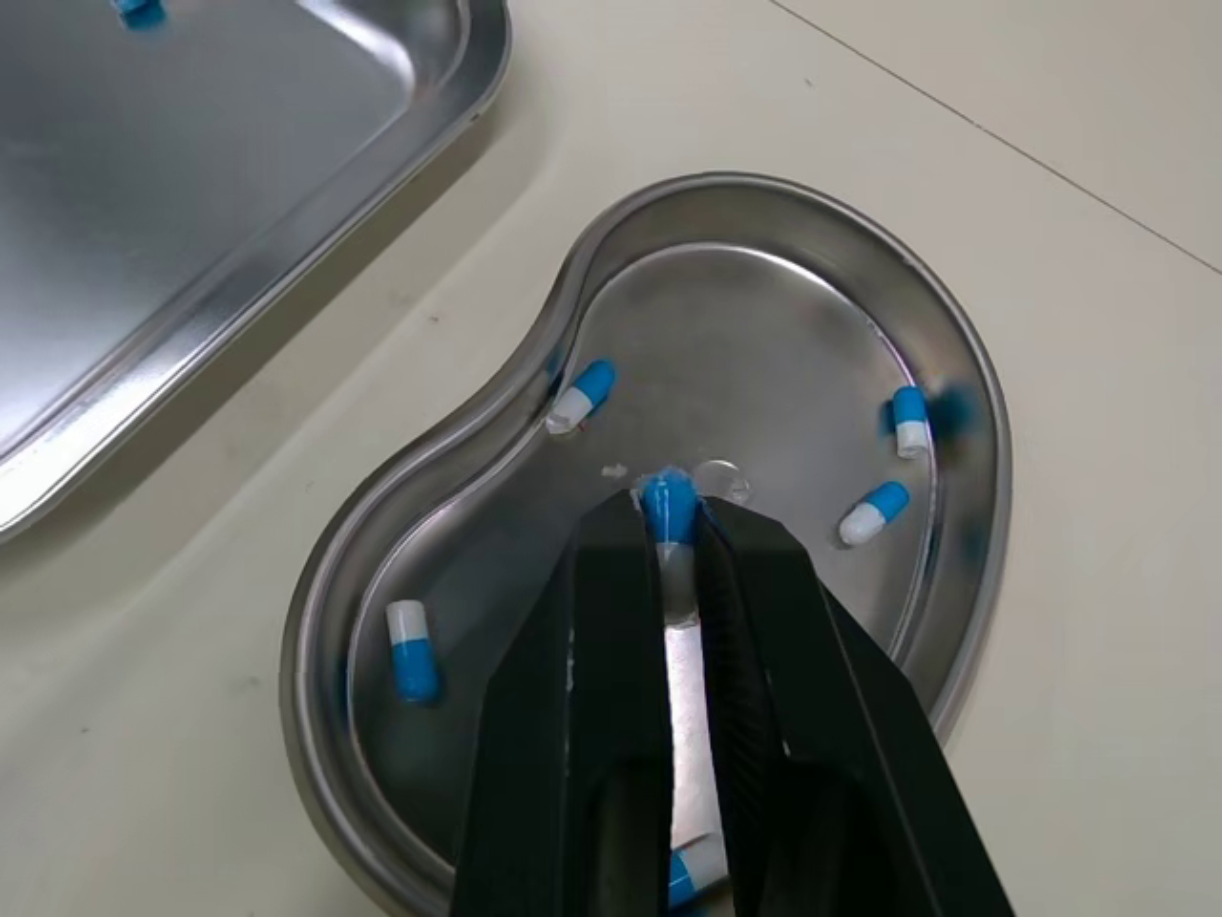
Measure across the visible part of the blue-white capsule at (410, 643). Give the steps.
Physical size ≈ 1.9 cm
Edge pixels: (403, 600), (420, 702)
Size in the image = √((420 - 403)² + (702 - 600)²) = 103 px
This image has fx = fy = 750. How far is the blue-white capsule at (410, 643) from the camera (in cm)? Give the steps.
Depth = focal length × physical size / size in the image = 750 × 1.9 / 103 = 13.8 cm
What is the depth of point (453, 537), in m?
0.152
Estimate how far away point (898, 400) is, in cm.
18.5
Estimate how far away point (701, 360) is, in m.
0.181
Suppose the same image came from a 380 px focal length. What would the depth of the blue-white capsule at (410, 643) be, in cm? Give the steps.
Depth = focal length × physical size / size in the image = 380 × 1.9 / 103 = 7.0 cm
